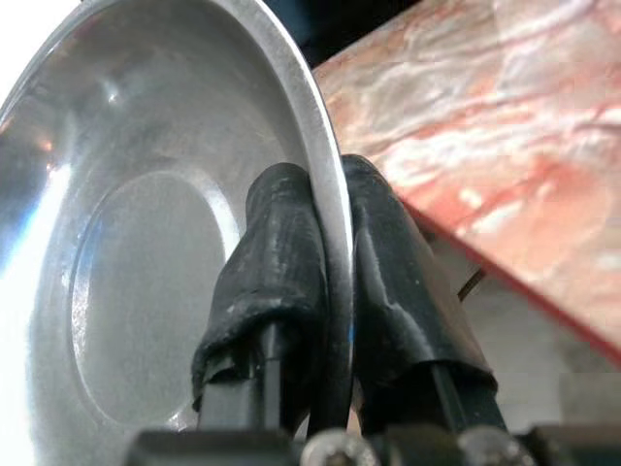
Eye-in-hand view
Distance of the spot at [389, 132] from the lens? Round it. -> about 41 cm
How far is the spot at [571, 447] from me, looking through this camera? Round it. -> about 6 cm
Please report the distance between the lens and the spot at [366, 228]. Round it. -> about 6 cm
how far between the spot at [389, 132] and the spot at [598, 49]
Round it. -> about 19 cm
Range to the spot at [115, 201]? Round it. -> about 16 cm
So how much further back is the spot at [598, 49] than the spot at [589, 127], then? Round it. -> about 7 cm
